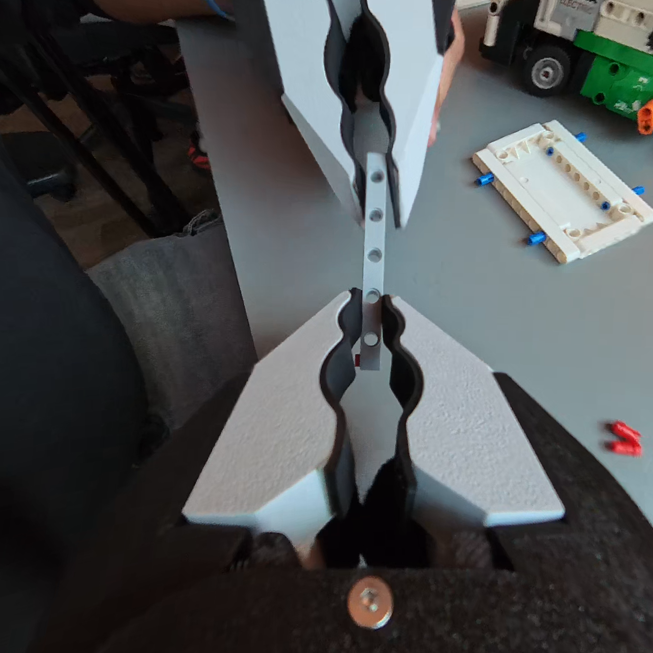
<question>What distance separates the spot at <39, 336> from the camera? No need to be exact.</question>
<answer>approx. 10 in</answer>
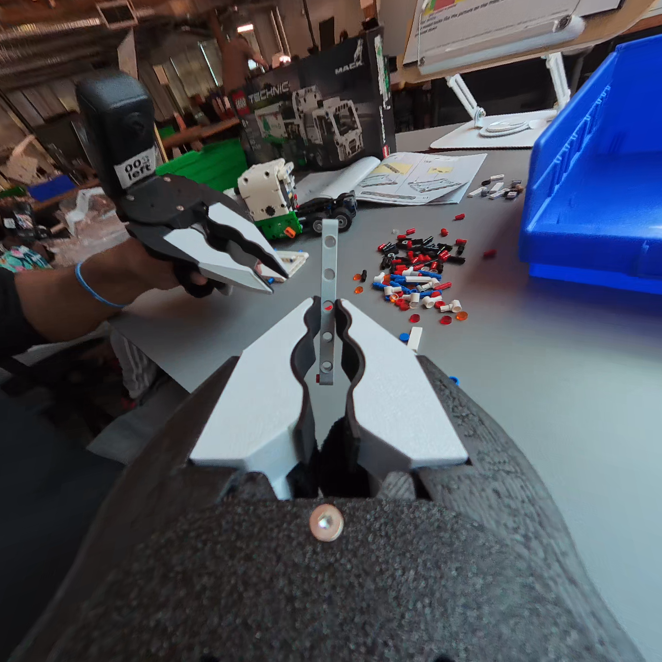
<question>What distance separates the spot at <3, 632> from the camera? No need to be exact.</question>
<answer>approx. 7 in</answer>
